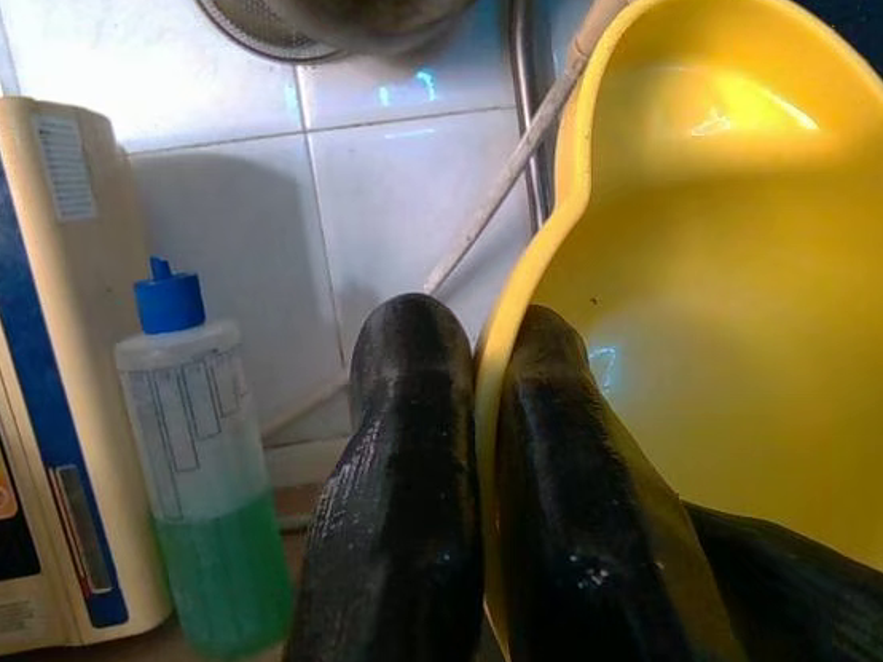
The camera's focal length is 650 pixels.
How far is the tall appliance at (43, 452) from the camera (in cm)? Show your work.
Physical size: about 26.5 cm
Edge pixels: (43, 101), (43, 646)
Size in pixels = 646 - 101 = 545 px
Distance = focal length * physical size / size in pixels = 650 * 26.5 / 545 = 31.6 cm
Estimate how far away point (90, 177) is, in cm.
32.6
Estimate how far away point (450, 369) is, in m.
0.08
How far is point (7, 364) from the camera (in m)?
0.29
